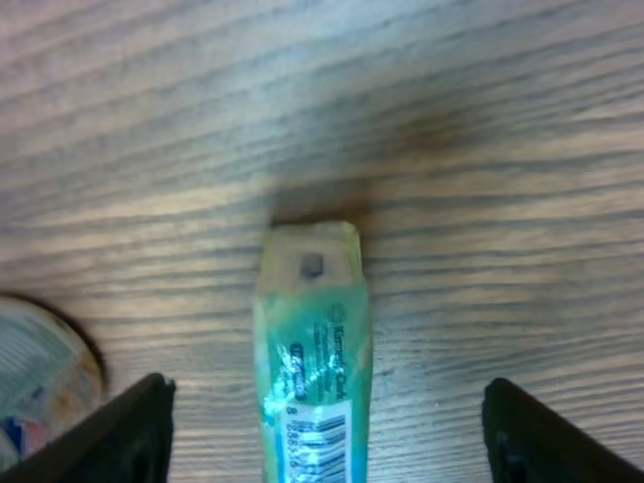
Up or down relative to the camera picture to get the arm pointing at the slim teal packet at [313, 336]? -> up
